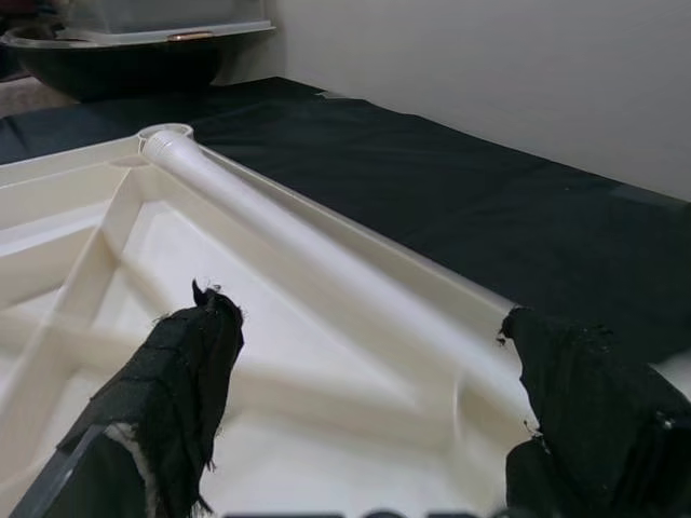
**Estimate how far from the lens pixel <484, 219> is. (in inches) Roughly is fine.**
15 in

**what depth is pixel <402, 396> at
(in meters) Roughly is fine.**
0.22 m

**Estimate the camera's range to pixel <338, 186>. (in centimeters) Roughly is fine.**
44 cm

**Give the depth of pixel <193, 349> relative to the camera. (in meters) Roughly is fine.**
0.08 m

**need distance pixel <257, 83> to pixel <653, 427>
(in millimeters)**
845 mm

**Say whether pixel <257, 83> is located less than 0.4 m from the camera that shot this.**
no

